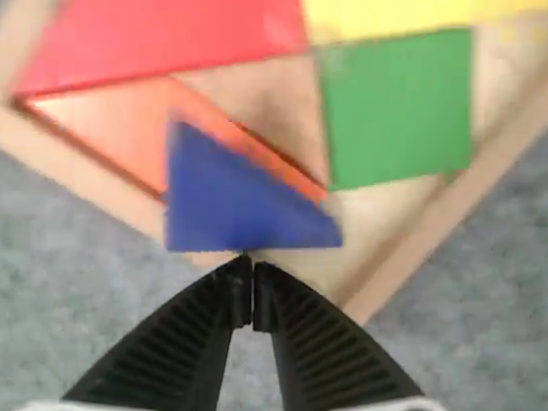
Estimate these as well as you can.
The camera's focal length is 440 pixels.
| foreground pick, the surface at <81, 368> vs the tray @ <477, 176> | the tray @ <477, 176> |
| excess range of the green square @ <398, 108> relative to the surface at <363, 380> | 2.4 cm |
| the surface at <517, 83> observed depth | 11.4 cm |
